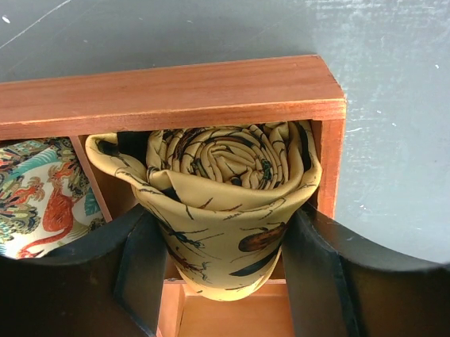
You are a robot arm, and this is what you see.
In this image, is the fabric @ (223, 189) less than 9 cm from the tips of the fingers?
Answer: yep
